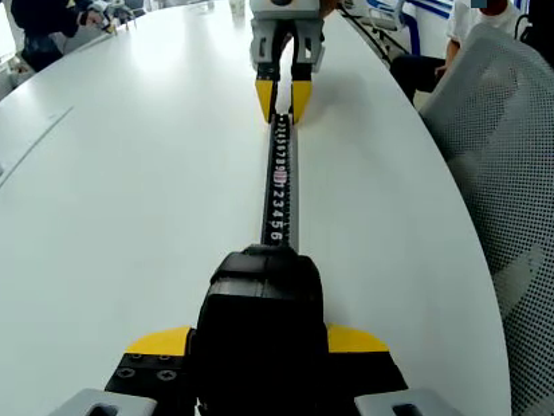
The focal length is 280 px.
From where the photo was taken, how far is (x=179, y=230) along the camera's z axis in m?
0.220

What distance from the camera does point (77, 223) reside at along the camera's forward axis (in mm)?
224

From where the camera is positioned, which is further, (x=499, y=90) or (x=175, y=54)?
(x=175, y=54)

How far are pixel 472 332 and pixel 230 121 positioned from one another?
330mm

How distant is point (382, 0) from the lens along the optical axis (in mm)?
2545

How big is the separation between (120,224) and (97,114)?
278 mm

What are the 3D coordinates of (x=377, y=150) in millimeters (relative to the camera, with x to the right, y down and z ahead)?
(108, -60, 287)

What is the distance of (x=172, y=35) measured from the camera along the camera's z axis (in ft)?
2.464

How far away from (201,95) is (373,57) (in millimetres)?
379

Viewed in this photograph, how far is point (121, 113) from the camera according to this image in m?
0.372

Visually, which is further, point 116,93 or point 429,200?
point 116,93

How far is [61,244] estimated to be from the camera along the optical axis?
20.6 centimetres

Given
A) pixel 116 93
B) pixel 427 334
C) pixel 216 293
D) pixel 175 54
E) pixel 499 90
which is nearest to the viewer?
pixel 216 293

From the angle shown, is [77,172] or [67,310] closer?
[67,310]

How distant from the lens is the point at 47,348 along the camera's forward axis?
0.140 metres

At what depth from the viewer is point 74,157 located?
0.298m

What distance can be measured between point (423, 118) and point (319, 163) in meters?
0.190

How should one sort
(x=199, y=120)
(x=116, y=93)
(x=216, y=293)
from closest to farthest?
(x=216, y=293), (x=199, y=120), (x=116, y=93)

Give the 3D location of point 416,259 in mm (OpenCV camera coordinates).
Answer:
(107, 40, 197)

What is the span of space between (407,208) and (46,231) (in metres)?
0.348

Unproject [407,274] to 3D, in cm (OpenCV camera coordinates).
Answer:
(9.6, 4.9, 18.9)

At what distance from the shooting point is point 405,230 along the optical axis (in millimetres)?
216

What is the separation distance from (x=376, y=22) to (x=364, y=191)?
304.1cm
